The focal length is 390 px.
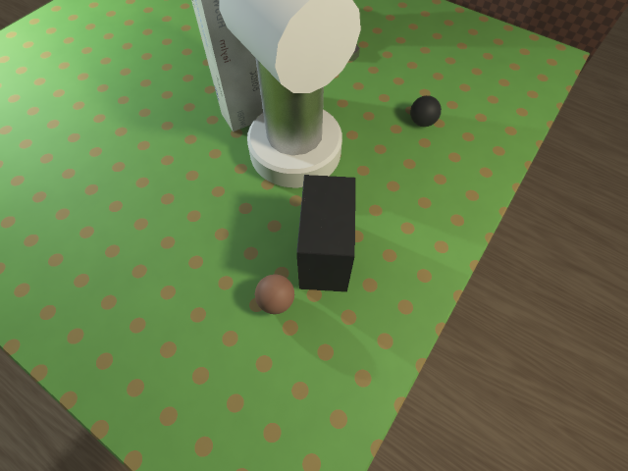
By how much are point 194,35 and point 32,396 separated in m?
1.128

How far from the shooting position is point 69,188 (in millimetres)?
482

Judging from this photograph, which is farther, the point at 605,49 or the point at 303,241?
the point at 605,49

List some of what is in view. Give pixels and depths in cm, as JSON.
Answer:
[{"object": "box", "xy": [327, 233], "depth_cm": 35.4}, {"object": "ball", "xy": [425, 111], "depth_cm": 50.4}]

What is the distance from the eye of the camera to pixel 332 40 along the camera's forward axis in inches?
13.32

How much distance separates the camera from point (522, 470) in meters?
1.059

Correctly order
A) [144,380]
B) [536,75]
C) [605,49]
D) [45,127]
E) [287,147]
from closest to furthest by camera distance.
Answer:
1. [144,380]
2. [287,147]
3. [45,127]
4. [536,75]
5. [605,49]

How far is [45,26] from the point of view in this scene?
0.638m

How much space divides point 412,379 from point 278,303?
0.483ft

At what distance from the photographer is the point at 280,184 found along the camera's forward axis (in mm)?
480

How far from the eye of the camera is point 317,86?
37.0cm

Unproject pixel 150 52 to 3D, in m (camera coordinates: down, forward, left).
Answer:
(-0.283, 0.609, 0.253)

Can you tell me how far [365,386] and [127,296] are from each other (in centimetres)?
26.1

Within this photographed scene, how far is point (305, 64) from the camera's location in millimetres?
341

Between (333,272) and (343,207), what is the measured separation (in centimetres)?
6.2

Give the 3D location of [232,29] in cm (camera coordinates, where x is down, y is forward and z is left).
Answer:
(-19.2, 36.8, 7.7)

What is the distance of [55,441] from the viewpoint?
108.7 centimetres

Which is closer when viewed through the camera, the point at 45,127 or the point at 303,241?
the point at 303,241
